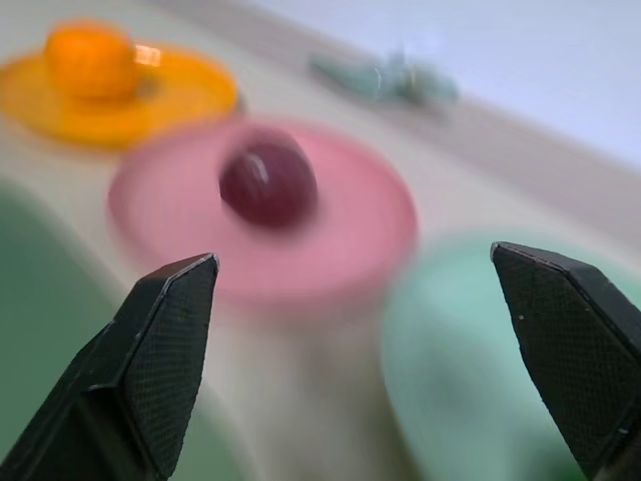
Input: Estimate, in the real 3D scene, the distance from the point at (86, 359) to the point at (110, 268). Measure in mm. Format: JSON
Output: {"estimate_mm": 176}
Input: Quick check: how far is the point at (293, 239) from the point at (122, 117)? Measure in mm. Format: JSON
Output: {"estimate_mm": 208}
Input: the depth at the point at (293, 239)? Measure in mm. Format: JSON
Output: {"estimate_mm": 249}
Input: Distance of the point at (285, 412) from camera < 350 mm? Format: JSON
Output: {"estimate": true}
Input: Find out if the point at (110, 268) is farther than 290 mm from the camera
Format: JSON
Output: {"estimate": false}
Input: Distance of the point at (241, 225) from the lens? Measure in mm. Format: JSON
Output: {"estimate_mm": 252}
